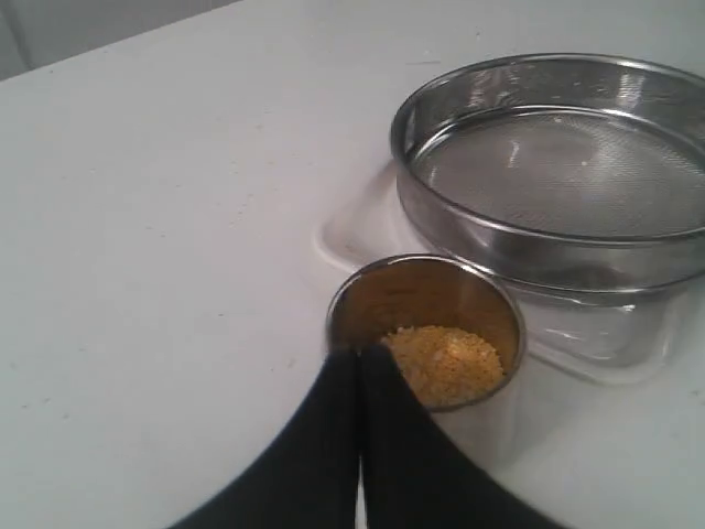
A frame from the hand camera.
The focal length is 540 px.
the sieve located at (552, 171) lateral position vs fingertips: Right: 13.2 centimetres.
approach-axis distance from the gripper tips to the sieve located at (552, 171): 25.5 centimetres.
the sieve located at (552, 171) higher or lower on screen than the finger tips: Higher.
